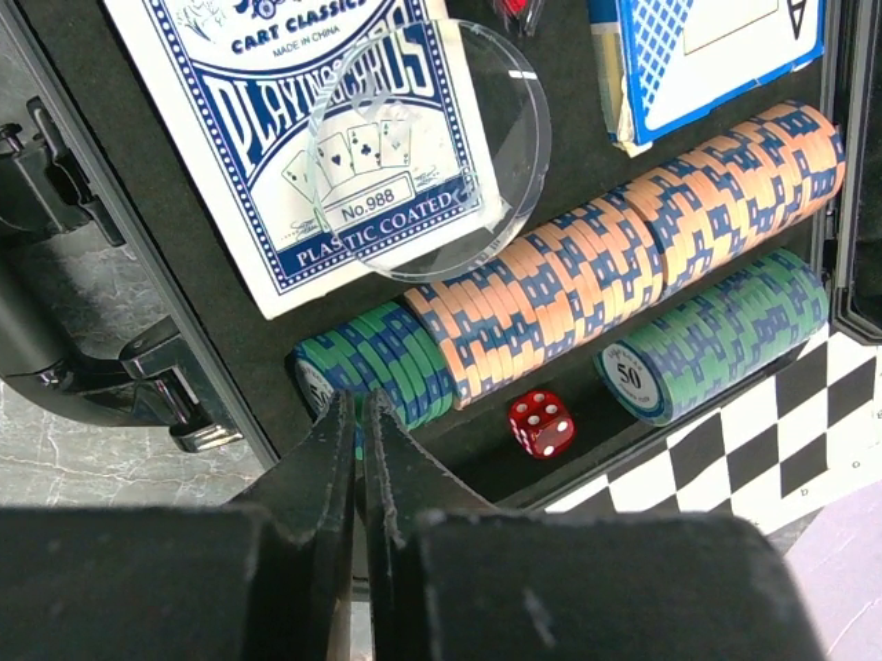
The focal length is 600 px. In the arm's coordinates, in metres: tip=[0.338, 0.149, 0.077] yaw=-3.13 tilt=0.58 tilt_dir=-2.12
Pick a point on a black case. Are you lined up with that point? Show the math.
Black case: at (65, 37)
Going straight down, the gripper lands at: (294, 305)
Gap right in the image ~ -0.054 m
Gap up in the image ~ 0.082 m
Image right, in the arm's axes = (cos(yaw), sin(yaw)) = (cos(-3.13), sin(-3.13)) = (-1.000, -0.012)
Image up, in the arm's axes = (-sin(yaw), cos(yaw)) = (0.012, -1.000)
Move = gap right * image right + gap up * image up = -0.054 * (-1.000, -0.012) + 0.082 * (0.012, -1.000) = (0.055, -0.081) m
New position = tip + move = (0.338, 0.149) + (0.055, -0.081) = (0.393, 0.068) m
Length of the move = sqrt(0.055**2 + (-0.081)**2) = 0.098 m
Lined up (within 0.02 m)? 0.098 >= 0.02, so no
